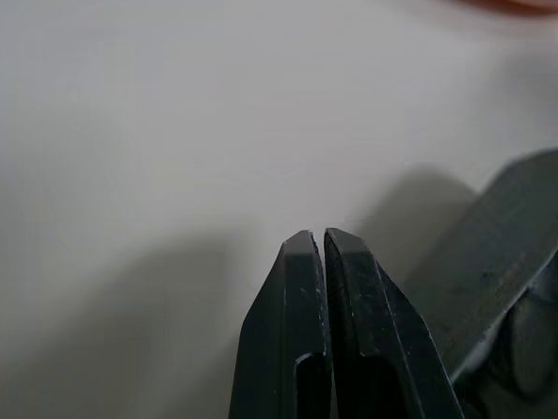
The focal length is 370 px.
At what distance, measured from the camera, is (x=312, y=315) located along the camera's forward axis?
0.064m

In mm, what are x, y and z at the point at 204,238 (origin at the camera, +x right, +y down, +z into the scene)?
(-25, 10, 129)

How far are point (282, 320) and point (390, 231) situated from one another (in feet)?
0.303

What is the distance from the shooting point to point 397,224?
14.6 cm

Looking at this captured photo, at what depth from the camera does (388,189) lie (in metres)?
0.153

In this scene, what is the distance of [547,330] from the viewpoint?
0.397 ft

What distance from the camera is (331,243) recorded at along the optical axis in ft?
0.277

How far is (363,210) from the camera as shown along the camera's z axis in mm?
147

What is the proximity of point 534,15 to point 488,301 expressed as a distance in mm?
216

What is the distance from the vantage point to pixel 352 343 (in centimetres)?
6.1

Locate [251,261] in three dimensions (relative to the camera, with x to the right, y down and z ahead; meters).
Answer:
(-0.009, 0.018, 0.129)

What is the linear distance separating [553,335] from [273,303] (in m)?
0.109

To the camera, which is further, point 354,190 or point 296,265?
point 354,190

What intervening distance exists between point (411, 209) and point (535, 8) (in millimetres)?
177

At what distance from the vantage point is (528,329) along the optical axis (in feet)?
0.396

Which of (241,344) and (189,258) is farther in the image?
(189,258)

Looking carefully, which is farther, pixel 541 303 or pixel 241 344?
pixel 541 303

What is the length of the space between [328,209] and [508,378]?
0.267 feet

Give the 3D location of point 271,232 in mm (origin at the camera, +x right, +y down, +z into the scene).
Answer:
(-3, 8, 136)

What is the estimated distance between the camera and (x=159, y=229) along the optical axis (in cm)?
12.6

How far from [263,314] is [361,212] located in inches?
3.50
